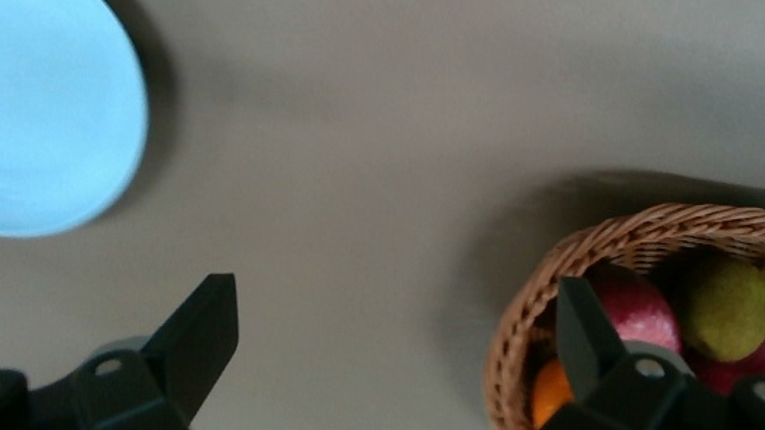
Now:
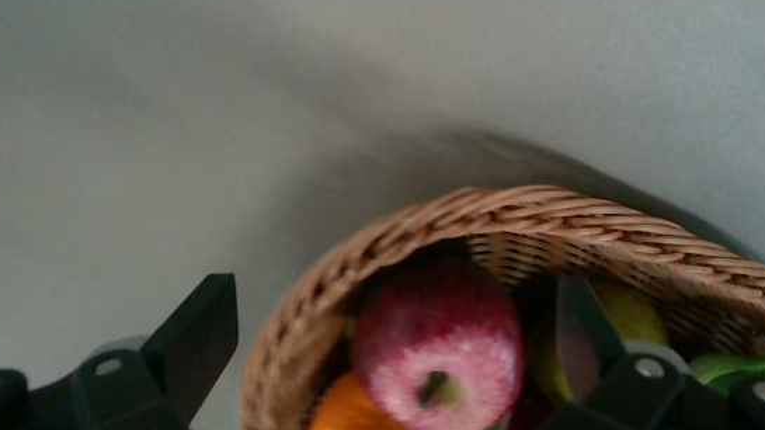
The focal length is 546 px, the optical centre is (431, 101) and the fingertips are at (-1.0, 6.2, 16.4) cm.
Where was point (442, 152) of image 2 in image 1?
[571, 192]
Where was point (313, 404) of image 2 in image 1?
[526, 393]
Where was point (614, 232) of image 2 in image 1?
[716, 224]
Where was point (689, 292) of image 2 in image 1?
out of view
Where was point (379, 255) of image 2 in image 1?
[560, 279]
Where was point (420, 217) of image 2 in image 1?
[583, 247]
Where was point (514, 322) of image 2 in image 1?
[664, 300]
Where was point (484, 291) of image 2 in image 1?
[639, 286]
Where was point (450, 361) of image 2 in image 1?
[632, 337]
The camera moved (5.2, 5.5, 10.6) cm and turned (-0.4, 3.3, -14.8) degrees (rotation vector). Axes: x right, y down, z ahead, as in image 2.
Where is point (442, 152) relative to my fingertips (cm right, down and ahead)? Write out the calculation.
Same point in image 1: (571, 192)
Lens distortion: small
Without the rotation = (571, 192) rotated by (0.4, -3.3, 14.8) degrees = (511, 215)
Disparity in x = 511 − 442 = 69 px
Pixels from centre = 511 − 431 = 80 px
Depth = (focal length × move right − pixels from centre × move ahead) / disparity = (546 × 5.2 − 80 × 10.6) / 69 = (2839.2 − 848) / 69 = 1991.2 / 69 = 28.9 cm
Right of the camera = (x − centre x) × depth / focal length = (442 − 431) × 28.9 / 546 = 0.6 cm
Down from the camera = (y − centre y) × depth / focal length = (152 − 101) × 28.9 / 546 = 2.7 cm
Offset = (right, down, depth) − fingertips = (0.6, 2.7, 28.9) − (-1.0, 6.2, 16.4) = (1.6, -3.5, 12.5) cm
Between the fingers? no
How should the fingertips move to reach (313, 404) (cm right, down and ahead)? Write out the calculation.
Same point in image 1: (526, 393)
Lens distortion: small
Without the rotation = (526, 393) rotated by (0.4, -3.3, 14.8) degrees = (418, 397)
Disparity in x = 418 − 313 = 105 px
Pixels from centre = 418 − 431 = -13 px
Depth = (focal length × move right − pixels from centre × move ahead) / disparity = (546 × 5.2 − (-13) × 10.6) / 105 = (2839.2 − (-137.8)) / 105 = 2977 / 105 = 28.4 cm
Right of the camera ≈ -6.2 cm
Down from the camera ≈ 15.9 cm
Offset = (right, down, depth) − fingertips = (-6.2, 15.9, 28.4) − (-1.0, 6.2, 16.4) = (-5.2, 9.7, 12.0) cm
Between the fingers? no
